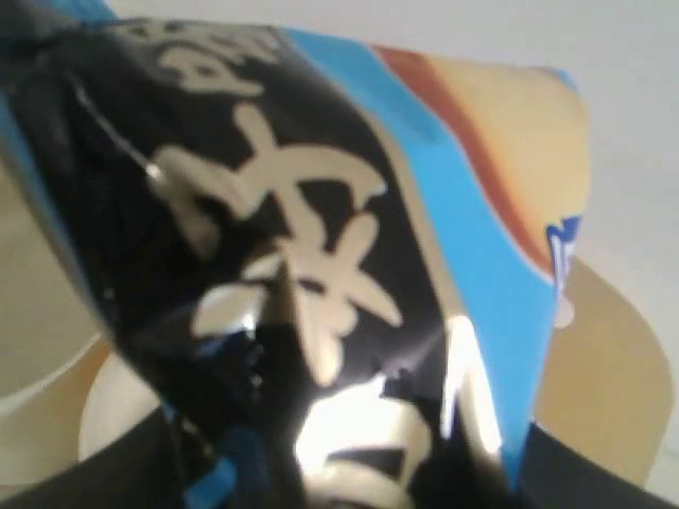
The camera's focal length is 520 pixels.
What distance is point (649,104) from the camera at?

240 mm.

Compute the depth of point (636,341) in camera coordinates.

256 mm.

Work out how far point (629,188) is from the camera's viewpoint.

270 mm.

